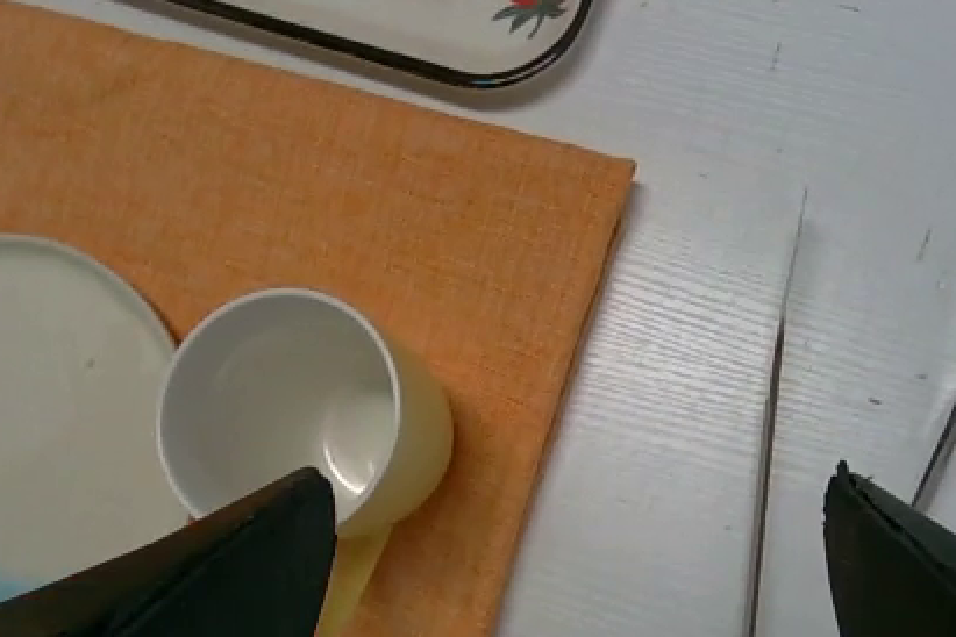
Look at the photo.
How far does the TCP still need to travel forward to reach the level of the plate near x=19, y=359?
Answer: Around 6.9 inches
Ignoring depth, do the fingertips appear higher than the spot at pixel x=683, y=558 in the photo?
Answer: Yes
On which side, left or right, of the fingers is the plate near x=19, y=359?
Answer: Left
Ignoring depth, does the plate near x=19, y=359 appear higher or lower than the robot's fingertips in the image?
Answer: Higher
